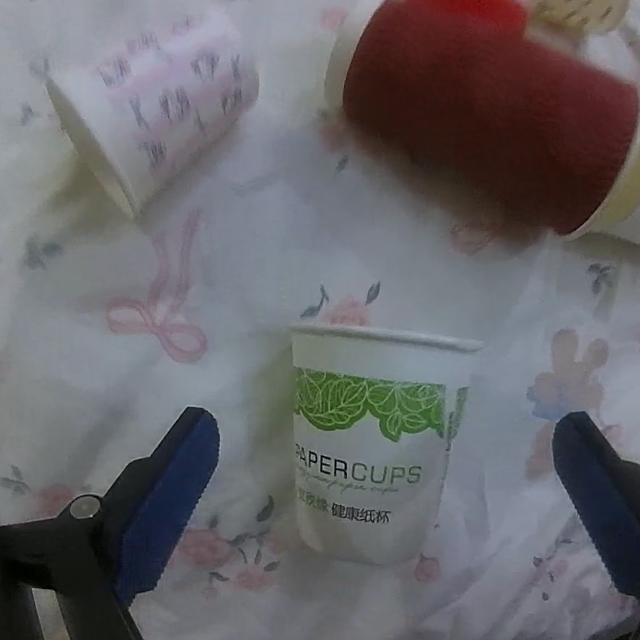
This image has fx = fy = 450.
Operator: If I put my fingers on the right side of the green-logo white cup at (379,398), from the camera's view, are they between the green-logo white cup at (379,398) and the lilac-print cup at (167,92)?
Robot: No.
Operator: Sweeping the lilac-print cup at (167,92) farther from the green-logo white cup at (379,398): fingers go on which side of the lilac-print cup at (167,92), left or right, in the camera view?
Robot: Right.
